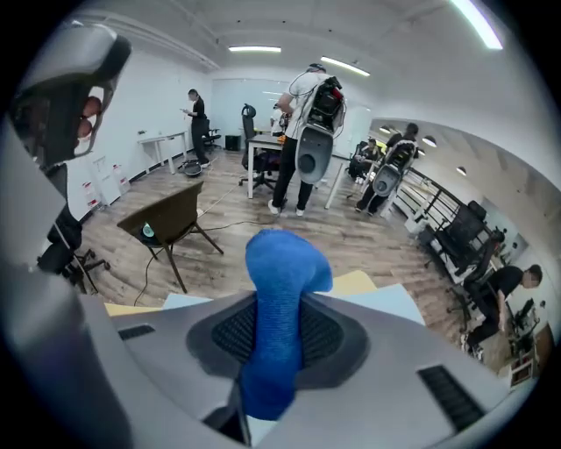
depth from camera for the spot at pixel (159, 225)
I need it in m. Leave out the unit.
0.49
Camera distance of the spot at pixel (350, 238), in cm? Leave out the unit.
150
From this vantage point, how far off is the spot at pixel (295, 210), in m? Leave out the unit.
1.75
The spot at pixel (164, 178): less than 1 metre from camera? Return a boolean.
false
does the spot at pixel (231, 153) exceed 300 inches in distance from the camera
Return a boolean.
false
